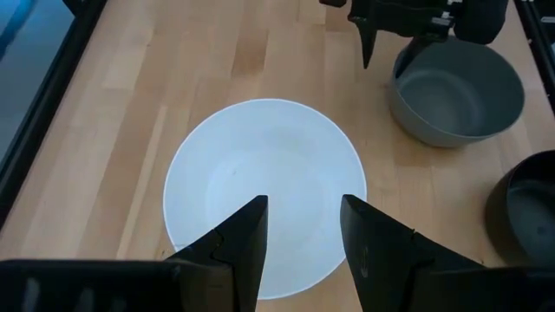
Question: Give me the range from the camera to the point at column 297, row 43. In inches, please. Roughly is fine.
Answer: 17 inches

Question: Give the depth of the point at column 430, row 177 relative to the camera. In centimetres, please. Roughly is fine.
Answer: 35 centimetres

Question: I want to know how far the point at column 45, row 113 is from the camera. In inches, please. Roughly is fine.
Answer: 15 inches

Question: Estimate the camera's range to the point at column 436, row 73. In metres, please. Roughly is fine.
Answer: 0.41 metres

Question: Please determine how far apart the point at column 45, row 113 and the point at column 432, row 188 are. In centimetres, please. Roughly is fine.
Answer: 52 centimetres

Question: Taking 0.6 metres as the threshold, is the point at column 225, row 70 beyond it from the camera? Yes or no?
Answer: no

